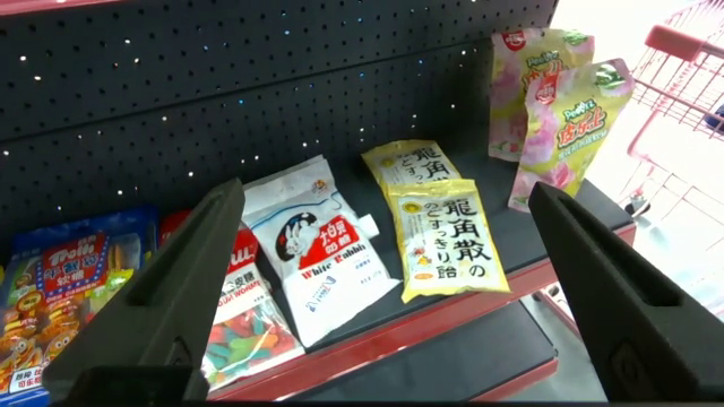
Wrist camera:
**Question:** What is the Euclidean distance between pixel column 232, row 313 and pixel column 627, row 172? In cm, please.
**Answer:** ~101.5 centimetres

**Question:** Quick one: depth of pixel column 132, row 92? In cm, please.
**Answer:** ~43.9 centimetres

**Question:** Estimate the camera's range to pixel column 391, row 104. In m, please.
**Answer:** ~0.590 metres

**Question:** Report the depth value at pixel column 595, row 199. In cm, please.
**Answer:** ~57.8 centimetres

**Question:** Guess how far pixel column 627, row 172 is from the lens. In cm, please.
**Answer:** ~95.8 centimetres

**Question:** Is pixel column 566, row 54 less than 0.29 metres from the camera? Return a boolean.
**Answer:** False

